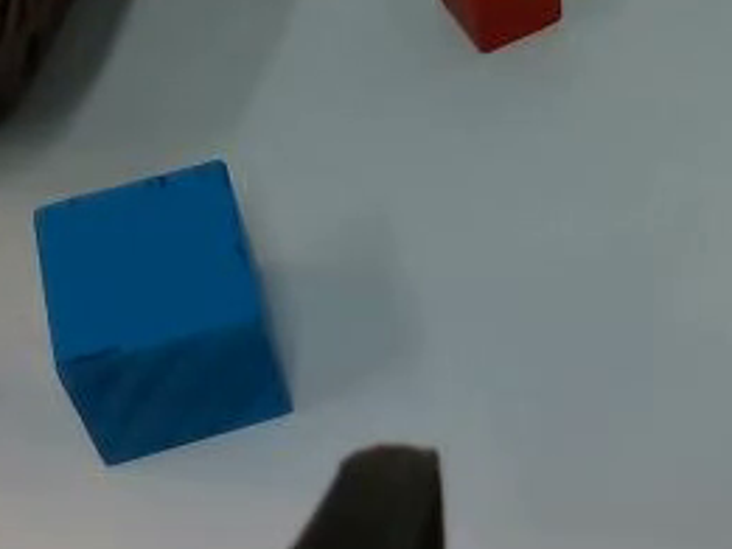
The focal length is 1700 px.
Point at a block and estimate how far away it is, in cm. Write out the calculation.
Location: (155, 292)
Endpoints: (122, 185), (187, 440)
Apparent span = √((187 - 122)² + (440 - 185)²) = 263 px
Physical span ≈ 6.7 cm
Depth = focal length × physical span / apparent span = 1700 × 6.7 / 263 = 43.3 cm
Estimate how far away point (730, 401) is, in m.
0.436
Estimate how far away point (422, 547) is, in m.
0.101
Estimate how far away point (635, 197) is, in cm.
47.9
